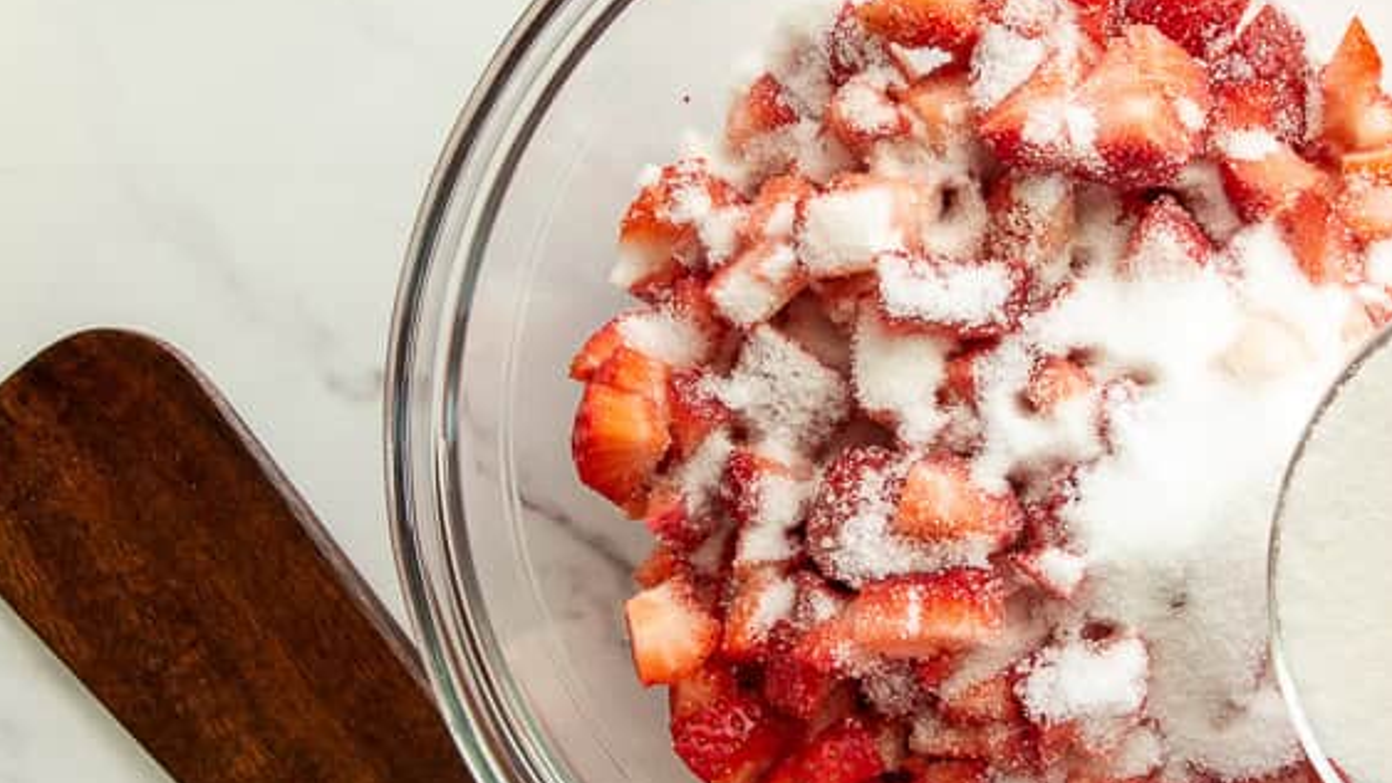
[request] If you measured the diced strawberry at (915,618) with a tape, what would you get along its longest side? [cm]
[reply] approximately 2.8 cm
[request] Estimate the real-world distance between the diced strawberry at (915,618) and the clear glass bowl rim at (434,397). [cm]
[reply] approximately 10.0 cm
